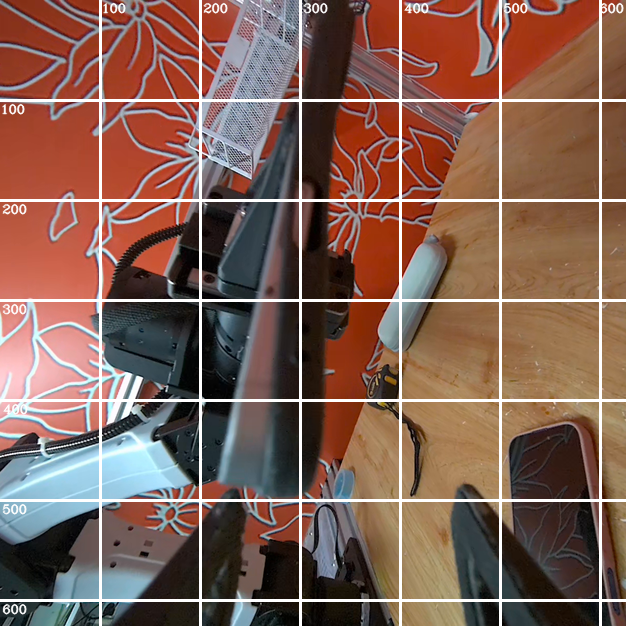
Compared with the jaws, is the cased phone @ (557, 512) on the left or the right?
right
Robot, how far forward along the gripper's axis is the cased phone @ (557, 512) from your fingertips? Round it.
10 centimetres
